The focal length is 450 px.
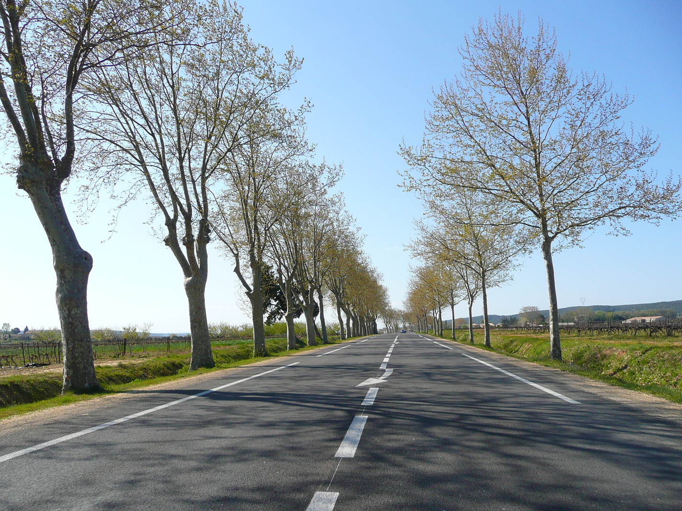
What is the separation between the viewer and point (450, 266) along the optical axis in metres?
39.2

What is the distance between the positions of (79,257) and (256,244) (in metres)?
15.6

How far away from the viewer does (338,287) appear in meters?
50.2

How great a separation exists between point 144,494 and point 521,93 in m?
18.9

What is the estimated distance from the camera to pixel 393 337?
48.6m

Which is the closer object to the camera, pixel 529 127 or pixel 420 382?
pixel 420 382

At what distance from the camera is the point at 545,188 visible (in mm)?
17020

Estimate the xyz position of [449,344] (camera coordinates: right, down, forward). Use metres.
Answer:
(7.08, 5.82, 29.70)

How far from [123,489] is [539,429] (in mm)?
4232

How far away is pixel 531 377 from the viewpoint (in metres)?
9.96

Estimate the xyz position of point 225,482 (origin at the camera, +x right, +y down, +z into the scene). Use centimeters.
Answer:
(-88, 173, 339)

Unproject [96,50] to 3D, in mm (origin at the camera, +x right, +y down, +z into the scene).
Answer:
(-7858, -6577, 14131)

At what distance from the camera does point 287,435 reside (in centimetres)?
479

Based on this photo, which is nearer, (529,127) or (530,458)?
(530,458)

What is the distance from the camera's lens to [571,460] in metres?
3.97

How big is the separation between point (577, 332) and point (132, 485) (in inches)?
1643

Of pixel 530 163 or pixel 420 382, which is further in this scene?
pixel 530 163

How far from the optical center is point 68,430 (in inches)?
205

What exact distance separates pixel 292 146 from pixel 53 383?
14569mm

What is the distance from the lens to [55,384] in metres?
12.6

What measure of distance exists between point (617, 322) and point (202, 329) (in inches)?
1948

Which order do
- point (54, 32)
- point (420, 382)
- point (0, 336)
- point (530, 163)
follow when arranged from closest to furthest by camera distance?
point (420, 382), point (54, 32), point (530, 163), point (0, 336)

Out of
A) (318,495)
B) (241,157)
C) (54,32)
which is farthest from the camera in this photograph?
(241,157)
